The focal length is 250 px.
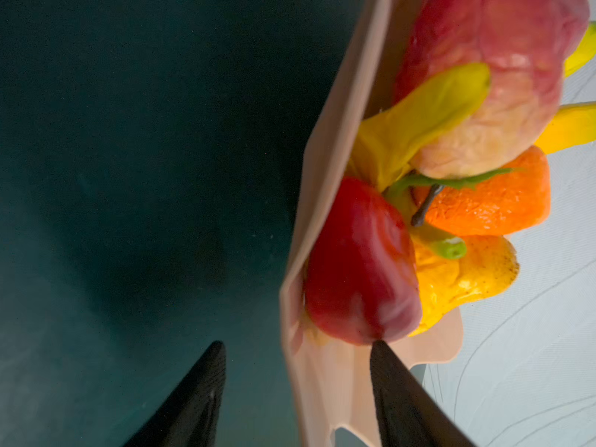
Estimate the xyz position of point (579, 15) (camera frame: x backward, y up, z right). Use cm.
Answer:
(-7.5, 5.9, 8.6)

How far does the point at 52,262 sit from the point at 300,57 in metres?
0.111

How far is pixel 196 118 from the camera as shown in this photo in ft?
0.282

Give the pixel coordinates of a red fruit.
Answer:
[361,263]

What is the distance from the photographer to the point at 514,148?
0.084m

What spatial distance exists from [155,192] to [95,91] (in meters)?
0.030

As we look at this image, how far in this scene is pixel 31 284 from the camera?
0.070 metres

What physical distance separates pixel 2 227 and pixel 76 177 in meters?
0.019

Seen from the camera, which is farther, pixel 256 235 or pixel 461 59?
pixel 256 235

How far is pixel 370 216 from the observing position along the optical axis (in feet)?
0.281

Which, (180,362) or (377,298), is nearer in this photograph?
(377,298)

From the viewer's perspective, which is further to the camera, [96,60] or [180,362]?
[180,362]

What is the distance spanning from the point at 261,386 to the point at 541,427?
1.628ft

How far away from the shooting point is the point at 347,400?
0.416ft

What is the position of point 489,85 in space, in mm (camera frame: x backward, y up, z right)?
(-71, 37, 55)

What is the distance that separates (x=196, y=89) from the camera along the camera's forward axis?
84 mm

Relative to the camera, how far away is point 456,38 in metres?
0.072

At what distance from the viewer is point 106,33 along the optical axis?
0.215ft
